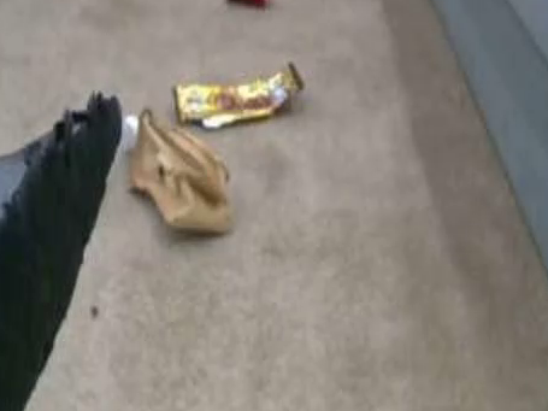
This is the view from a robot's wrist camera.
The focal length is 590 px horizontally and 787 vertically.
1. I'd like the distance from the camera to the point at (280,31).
115.1 centimeters
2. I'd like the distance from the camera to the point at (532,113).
73.2 centimeters
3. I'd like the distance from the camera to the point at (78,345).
61.3 centimeters
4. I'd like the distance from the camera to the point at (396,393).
58.7 centimeters
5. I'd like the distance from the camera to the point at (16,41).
105.6 centimeters
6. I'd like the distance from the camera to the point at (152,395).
57.6 centimeters
